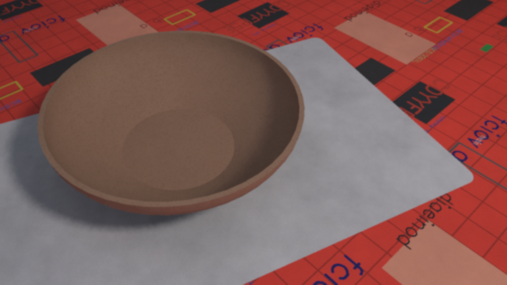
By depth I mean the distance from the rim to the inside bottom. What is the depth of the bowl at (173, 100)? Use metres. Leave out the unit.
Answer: 0.064
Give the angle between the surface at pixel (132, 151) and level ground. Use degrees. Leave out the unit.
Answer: 0
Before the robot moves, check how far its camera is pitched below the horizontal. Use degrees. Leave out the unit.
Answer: 46
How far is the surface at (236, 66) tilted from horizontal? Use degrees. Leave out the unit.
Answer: 52
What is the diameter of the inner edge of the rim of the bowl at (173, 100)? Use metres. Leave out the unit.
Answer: 0.243
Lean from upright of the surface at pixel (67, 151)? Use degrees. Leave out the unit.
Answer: 43
